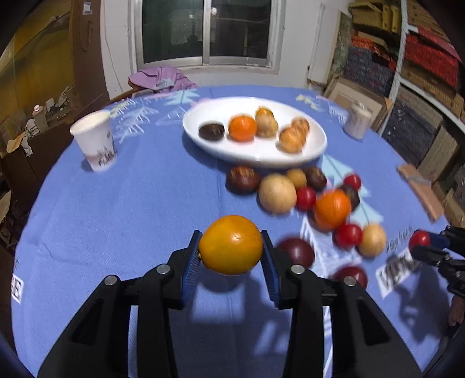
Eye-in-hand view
Estimate, in the real 3D scene, the distance from the white plate at <262, 150> to the orange at <231, 244>.
Around 0.210 metres
Out of the white plate at <262, 150> and the paper cup at <91, 131>, which is closer in?
The paper cup
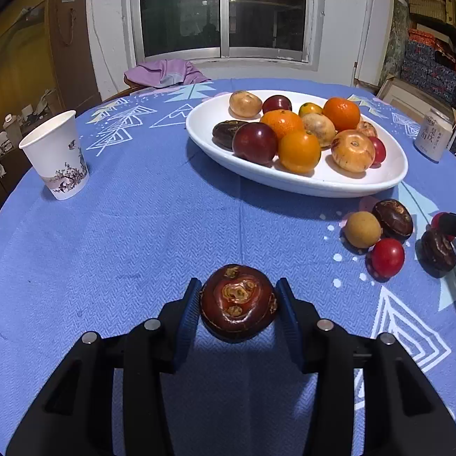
Estimate, in the real 3D scene, the distance from the white plate at <212, 114> to the paper cup at <60, 170>.
Around 0.193 metres
Out of the dark brown fruit at <237, 300> and the big orange at <343, 113>, which is closer in?
The dark brown fruit
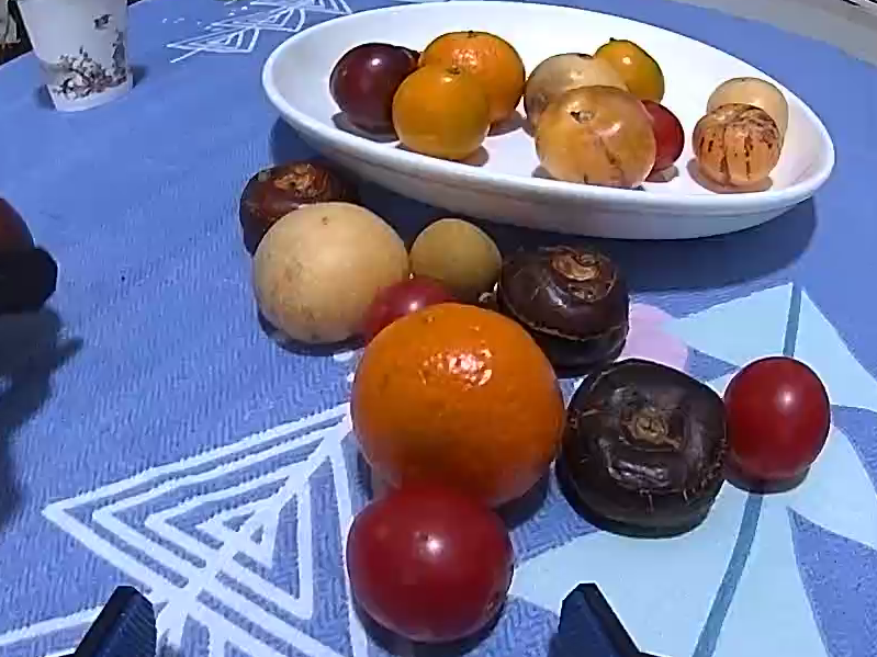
Estimate, in the real 3D scene, the distance from the plate at <505, 184> to the tan round fruit at <596, 135>.
Around 0.050 metres
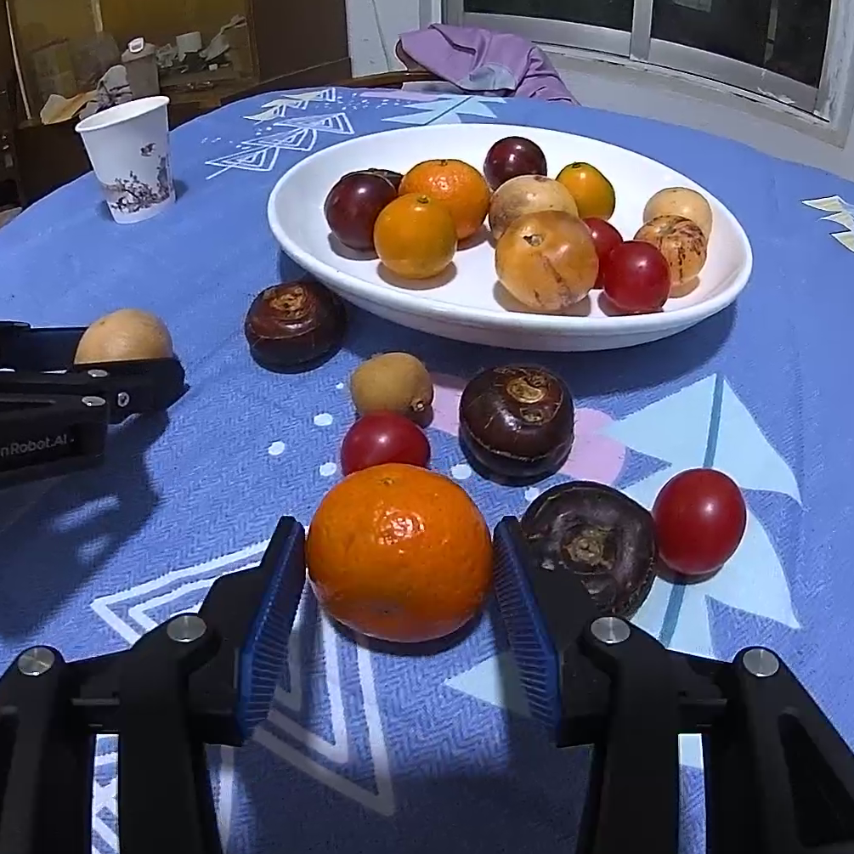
Estimate, in the real 3D scene, the distance from the dark fruit at <589, 529> to the orange at <399, 545>.
Around 0.054 metres
